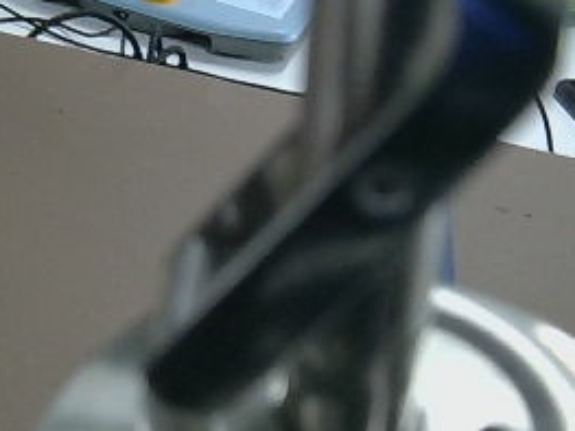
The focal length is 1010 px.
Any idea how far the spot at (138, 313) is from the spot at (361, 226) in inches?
13.0 inches
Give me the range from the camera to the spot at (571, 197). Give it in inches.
23.3 inches
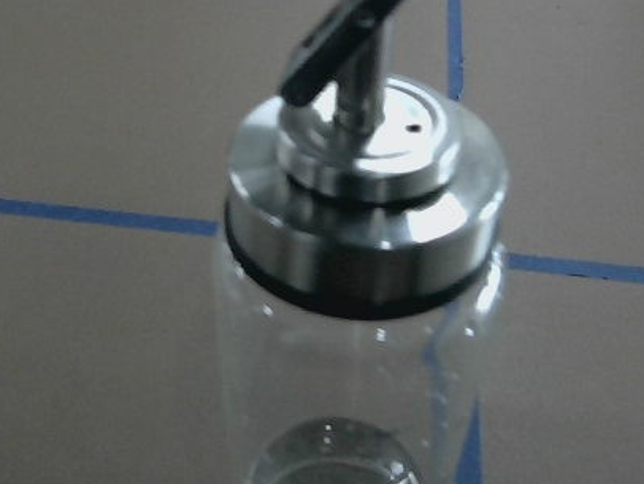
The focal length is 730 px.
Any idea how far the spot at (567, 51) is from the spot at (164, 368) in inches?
13.5 inches
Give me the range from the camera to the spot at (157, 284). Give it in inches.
12.8 inches
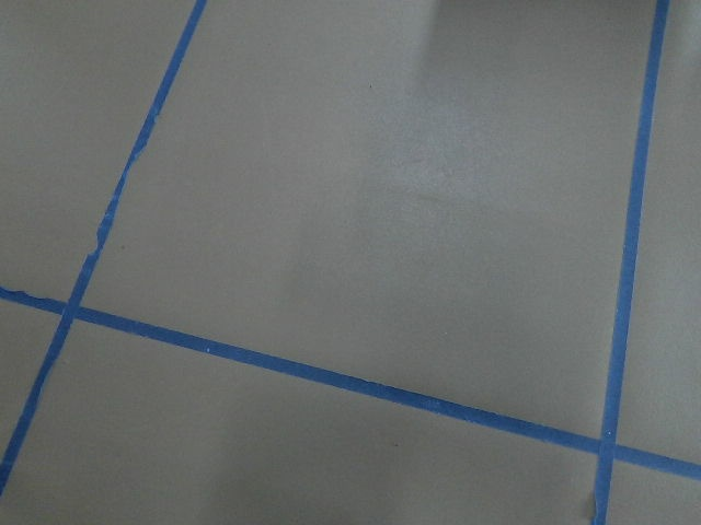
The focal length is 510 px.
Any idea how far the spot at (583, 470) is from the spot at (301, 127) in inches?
13.0 inches
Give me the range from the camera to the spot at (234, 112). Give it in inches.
16.9 inches
